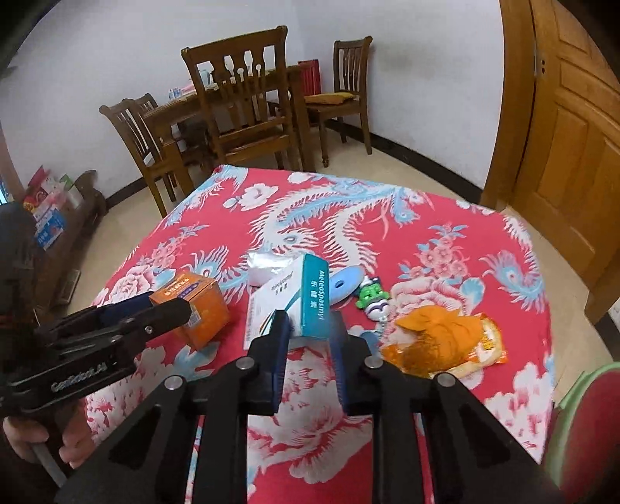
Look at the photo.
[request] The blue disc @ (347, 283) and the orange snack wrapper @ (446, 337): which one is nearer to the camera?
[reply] the orange snack wrapper
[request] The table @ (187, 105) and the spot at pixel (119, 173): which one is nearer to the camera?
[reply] the table @ (187, 105)
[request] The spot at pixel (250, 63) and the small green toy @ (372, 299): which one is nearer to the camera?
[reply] the small green toy @ (372, 299)
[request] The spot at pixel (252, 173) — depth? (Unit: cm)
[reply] 41.8 centimeters
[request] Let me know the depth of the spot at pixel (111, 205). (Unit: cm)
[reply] 189.0 centimeters
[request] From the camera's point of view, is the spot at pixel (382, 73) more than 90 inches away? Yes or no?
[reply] no
